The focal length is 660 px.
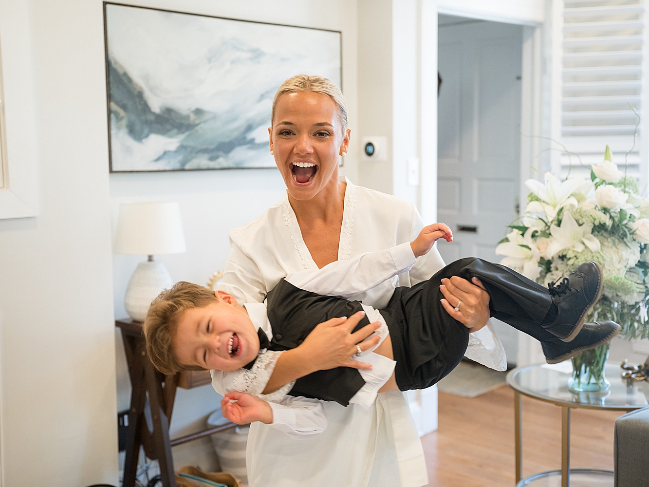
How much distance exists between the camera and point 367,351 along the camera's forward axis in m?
1.47

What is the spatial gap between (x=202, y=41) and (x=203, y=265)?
1.02 m

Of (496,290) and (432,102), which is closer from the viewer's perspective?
(496,290)

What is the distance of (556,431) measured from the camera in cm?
370

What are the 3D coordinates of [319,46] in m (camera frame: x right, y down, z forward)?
(-0.03, -1.01, 3.38)

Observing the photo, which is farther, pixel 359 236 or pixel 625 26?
pixel 625 26

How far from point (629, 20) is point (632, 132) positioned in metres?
0.65

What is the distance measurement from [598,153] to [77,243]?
2.92 m

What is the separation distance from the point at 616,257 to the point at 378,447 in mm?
1142

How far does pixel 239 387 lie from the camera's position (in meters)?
1.50

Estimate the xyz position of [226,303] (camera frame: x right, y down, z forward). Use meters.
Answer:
(-0.23, 0.14, 1.54)

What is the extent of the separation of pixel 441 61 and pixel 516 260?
2951 millimetres

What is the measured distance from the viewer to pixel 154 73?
283 centimetres

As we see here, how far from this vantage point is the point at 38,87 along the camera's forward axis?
245 cm

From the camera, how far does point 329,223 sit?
1.66m

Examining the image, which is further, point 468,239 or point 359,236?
point 468,239

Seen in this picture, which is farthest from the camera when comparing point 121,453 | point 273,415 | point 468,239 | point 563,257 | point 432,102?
point 468,239

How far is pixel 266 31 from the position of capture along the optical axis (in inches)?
125

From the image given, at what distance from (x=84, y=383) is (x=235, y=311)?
137 cm

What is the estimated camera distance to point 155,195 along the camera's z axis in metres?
2.93

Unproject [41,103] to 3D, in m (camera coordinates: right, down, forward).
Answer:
(-1.04, -0.52, 2.45)

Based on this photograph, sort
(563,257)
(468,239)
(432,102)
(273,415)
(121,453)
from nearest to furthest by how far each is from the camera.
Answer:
(273,415), (563,257), (121,453), (432,102), (468,239)

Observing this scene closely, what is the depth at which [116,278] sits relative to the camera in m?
2.84
